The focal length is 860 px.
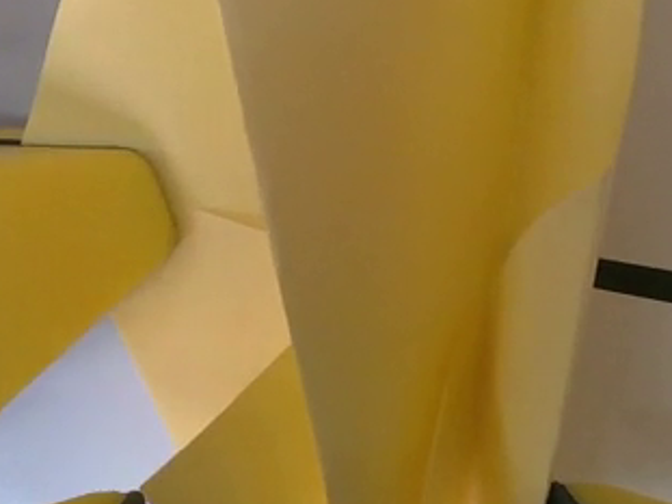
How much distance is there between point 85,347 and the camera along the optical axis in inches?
6.42

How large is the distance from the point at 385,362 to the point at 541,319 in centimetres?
1.9

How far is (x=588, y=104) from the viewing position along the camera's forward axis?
94 millimetres

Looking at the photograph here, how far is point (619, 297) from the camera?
0.363 feet

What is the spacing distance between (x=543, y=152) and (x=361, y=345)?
3.0 cm

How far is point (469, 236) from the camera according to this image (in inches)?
3.74

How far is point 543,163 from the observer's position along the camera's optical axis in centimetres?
9.6

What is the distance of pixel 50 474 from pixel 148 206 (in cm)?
7.8

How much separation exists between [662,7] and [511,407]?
0.053 metres

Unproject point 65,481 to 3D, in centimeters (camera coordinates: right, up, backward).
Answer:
(-5.3, -4.5, -16.9)

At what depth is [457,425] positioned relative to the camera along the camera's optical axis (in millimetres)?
101

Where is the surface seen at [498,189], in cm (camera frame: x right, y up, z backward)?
(1.8, 0.7, -9.6)

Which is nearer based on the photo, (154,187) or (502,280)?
(502,280)

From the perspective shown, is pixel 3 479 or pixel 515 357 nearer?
pixel 515 357

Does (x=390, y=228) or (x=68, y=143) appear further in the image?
(x=68, y=143)

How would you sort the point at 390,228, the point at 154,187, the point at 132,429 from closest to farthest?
the point at 390,228 → the point at 154,187 → the point at 132,429

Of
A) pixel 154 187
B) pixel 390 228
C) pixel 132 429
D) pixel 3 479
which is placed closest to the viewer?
pixel 390 228

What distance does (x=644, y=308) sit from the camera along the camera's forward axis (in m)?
0.109

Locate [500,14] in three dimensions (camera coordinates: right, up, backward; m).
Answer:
(0.018, 0.025, -0.090)

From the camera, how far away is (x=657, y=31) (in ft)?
0.345

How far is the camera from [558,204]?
0.314ft

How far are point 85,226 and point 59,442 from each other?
0.075 metres

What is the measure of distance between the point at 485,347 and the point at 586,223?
0.060 feet
